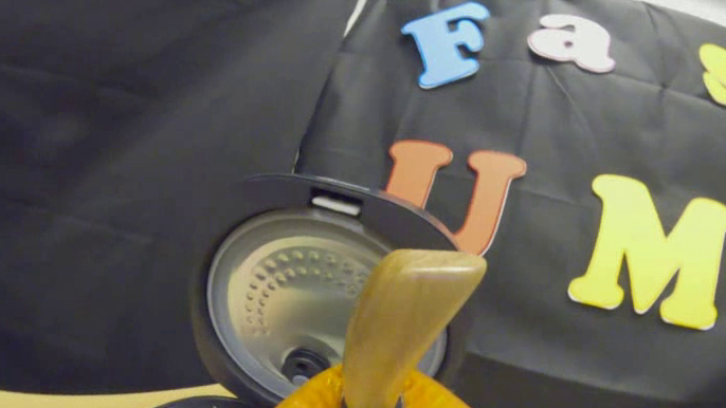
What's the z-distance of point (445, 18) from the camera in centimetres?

Approximately 90.3 centimeters.

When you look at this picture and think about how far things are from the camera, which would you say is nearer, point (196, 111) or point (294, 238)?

Point (294, 238).

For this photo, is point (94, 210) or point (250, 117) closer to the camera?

Point (94, 210).

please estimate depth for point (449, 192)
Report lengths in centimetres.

Approximately 75.3 centimeters.

